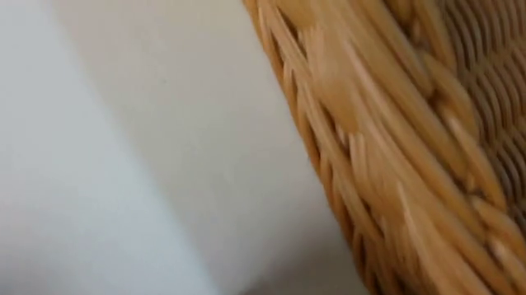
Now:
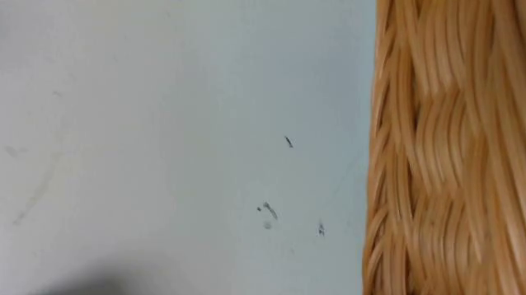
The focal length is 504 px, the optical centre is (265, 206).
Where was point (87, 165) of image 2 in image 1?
out of view
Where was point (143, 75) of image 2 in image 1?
out of view
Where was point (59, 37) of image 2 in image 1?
out of view
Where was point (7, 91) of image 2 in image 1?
out of view
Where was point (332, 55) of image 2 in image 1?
out of view
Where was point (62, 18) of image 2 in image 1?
out of view
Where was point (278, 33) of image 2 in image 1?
out of view
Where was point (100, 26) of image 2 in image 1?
out of view
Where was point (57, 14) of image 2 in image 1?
out of view
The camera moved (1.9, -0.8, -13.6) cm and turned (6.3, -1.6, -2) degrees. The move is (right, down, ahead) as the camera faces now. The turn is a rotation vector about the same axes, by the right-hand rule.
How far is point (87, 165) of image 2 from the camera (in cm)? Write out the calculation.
In image 1: out of view, so can't triangulate
Estimated depth ~ 23.7 cm
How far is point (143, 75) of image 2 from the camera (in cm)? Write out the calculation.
In image 1: out of view, so can't triangulate
Estimated depth ~ 25.2 cm
